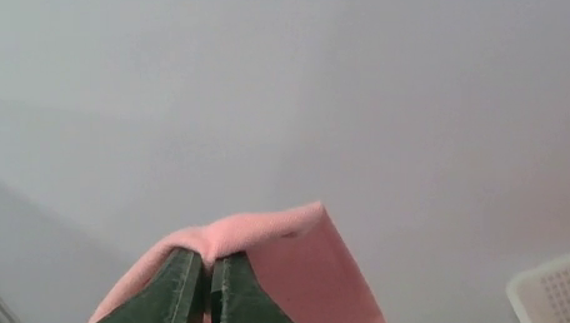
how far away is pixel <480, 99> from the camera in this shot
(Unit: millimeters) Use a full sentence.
In this image, the depth of pixel <480, 99> is roughly 752 mm.
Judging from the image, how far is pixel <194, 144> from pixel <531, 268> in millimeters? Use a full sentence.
A string stretched from pixel <194, 144> to pixel <531, 268> would measure 547 mm.
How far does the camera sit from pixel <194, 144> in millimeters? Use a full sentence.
The z-distance from the camera to pixel <194, 144> is 834 mm.
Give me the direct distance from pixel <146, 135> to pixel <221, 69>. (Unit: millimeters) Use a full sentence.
Taking depth into account, pixel <146, 135> and pixel <221, 69> are 168 mm apart.
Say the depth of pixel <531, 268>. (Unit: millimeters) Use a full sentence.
The range from the camera to pixel <531, 268> is 845 mm.
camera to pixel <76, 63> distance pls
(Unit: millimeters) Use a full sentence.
Pixel <76, 63> has a depth from the camera of 801 mm.
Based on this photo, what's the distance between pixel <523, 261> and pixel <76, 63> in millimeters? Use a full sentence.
The direct distance between pixel <523, 261> and pixel <76, 63> works out to 742 mm.
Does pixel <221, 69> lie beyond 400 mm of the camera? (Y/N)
Y
